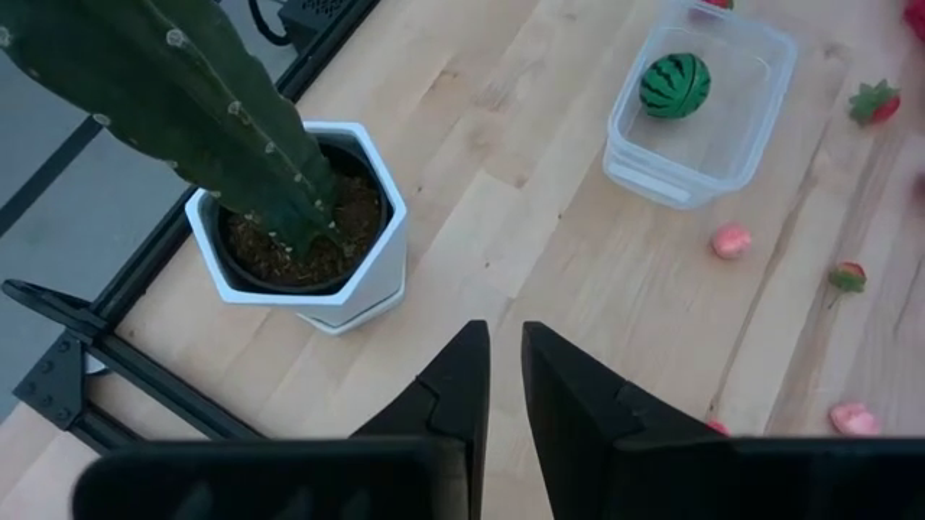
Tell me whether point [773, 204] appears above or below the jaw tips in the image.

above

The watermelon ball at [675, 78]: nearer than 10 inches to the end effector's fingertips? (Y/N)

N

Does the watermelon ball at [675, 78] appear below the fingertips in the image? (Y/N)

N

